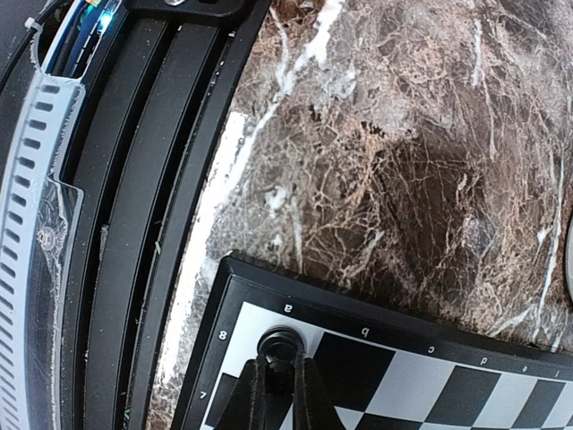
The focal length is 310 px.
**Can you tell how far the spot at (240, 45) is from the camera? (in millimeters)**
128 millimeters

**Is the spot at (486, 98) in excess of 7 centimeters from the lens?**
yes

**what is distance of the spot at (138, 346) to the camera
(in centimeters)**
13.2 centimeters

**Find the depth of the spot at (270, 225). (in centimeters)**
12.7 centimeters

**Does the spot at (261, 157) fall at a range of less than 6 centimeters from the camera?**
no

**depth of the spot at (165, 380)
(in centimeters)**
13.0 centimeters

